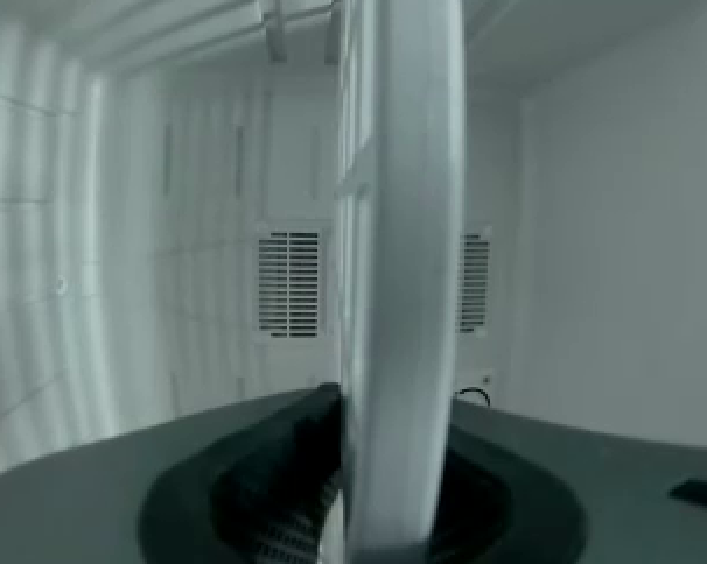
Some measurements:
farther object (the point at column 285, row 106 | the point at column 262, row 476) = The point at column 285, row 106
the point at column 206, row 124–the point at column 94, row 43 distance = 4.0 in
the point at column 94, row 43 observed depth = 6.5 in
camera-nearest of the point at column 246, row 38 and the point at column 164, row 346 = The point at column 246, row 38
the point at column 232, row 329 distance from viewpoint = 11.2 in
the point at column 206, row 124 distance from lens = 9.6 in
the point at column 262, row 476 distance from the point at column 285, row 106 = 9.8 in
Euclidean the point at column 246, row 38–the point at column 164, row 346 = 9.8 in
